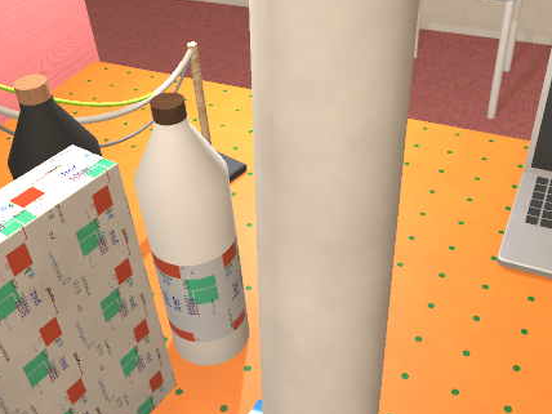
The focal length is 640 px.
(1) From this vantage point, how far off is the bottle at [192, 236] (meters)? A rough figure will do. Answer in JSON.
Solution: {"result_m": 0.60}
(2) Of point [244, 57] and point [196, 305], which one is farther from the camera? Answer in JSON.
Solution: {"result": "point [244, 57]"}
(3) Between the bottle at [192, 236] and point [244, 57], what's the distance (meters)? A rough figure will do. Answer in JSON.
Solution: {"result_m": 2.25}
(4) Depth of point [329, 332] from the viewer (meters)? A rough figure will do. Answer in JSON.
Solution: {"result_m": 0.37}
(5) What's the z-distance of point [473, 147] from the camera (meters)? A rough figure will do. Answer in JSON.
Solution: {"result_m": 1.02}
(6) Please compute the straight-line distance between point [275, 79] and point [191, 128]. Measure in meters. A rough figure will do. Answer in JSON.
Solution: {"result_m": 0.28}
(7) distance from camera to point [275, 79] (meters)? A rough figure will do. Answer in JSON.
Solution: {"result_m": 0.30}
